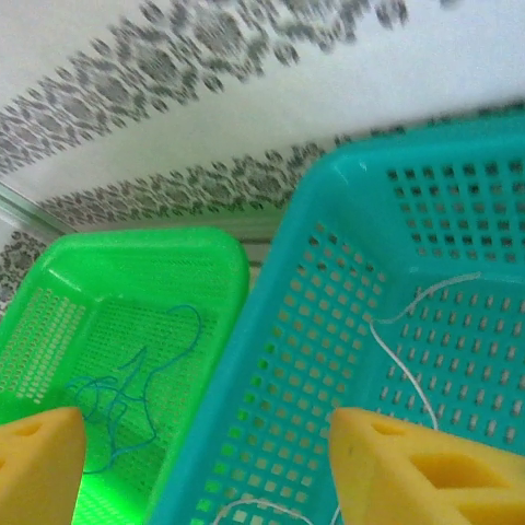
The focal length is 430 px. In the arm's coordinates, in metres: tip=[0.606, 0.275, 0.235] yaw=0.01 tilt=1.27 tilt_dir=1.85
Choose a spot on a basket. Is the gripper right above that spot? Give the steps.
Basket: at (467, 136)
Going straight down, the gripper lands: below the image
Error right in the image ≈ 0.086 m
Error up in the image ≈ 0.158 m
Image right, in the arm's axes = (cos(yaw), sin(yaw)) = (cos(0.01), sin(0.01)) = (1.000, 0.010)
Image up, in the arm's axes = (-sin(yaw), cos(yaw)) = (-0.010, 1.000)
Move = error right * image right + error up * image up = 0.086 * (1.000, 0.010) + 0.158 * (-0.010, 1.000) = (0.084, 0.159) m
Target = tip + move = (0.606, 0.275) + (0.084, 0.159) = (0.690, 0.434) m
Distance to move = sqrt(0.084^2 + 0.159^2) = 0.180 m
Lined up (within 0.02 m)? 0.180 >= 0.02, so no
